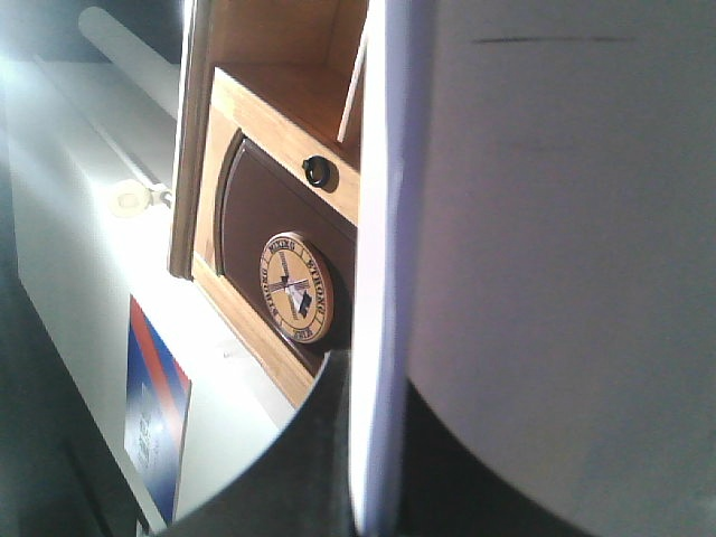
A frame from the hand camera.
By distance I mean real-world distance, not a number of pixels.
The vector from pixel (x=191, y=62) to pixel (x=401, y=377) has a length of forty inches.
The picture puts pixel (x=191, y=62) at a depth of thirty-nine inches.
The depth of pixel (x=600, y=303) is nine inches.
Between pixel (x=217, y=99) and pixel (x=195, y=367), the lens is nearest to pixel (x=217, y=99).
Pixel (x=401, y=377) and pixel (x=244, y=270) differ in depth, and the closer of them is pixel (x=401, y=377).
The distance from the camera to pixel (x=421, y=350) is nine inches.
